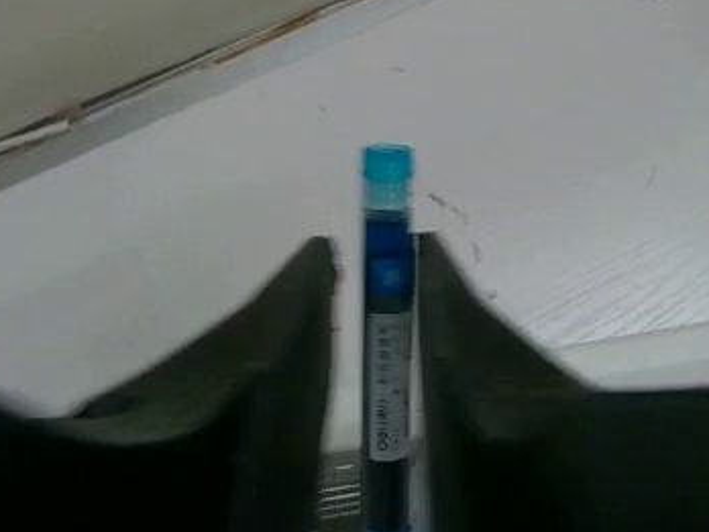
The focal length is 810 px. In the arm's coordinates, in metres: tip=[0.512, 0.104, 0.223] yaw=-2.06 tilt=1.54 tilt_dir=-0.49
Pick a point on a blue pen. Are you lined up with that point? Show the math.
Blue pen: at (396, 282)
Spot straight below the gripper: (451, 513)
Error right in the image ≈ 0.007 m, ignoring height (the point only appears left of the landing spot because of the viewpoint)
Error up in the image ≈ -0.020 m, ignoring height (the point only appears above the landing spot because of the viewpoint)
Image right, in the arm's axes = (cos(yaw), sin(yaw)) = (cos(-2.06), sin(-2.06)) = (-0.470, -0.883)
Image up, in the arm's axes = (-sin(yaw), cos(yaw)) = (0.883, -0.470)
Move = error right × image right + error up × image up = 0.007 × (-0.470, -0.883) + (-0.020) × (0.883, -0.470) = (-0.021, 0.003) m
New position = tip + move = (0.512, 0.104) + (-0.021, 0.003) = (0.491, 0.107) m
Distance to move = √((-0.021)² + 0.003²) = 0.021 m
Lined up (within 0.02 m)? 0.021 ≥ 0.02, so no
